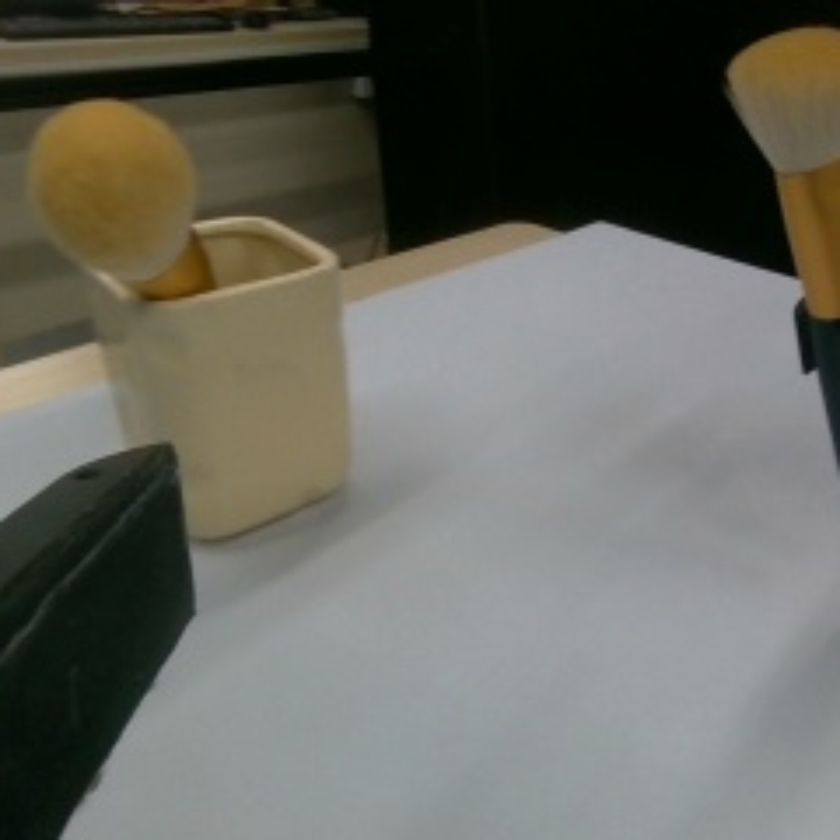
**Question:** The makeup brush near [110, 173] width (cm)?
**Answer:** 4.3cm

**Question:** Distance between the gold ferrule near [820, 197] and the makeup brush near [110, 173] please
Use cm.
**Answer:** 19.2cm

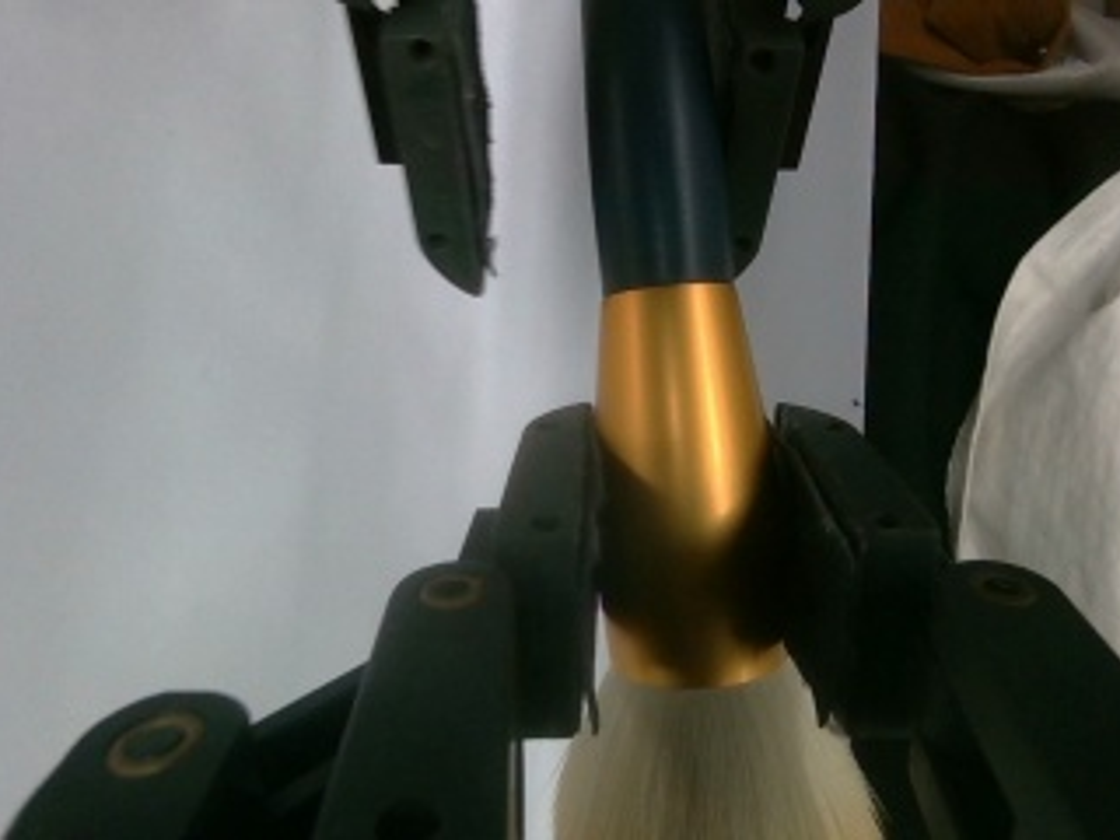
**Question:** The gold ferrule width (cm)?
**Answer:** 1.6cm

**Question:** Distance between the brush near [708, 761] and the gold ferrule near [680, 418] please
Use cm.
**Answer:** 3.4cm

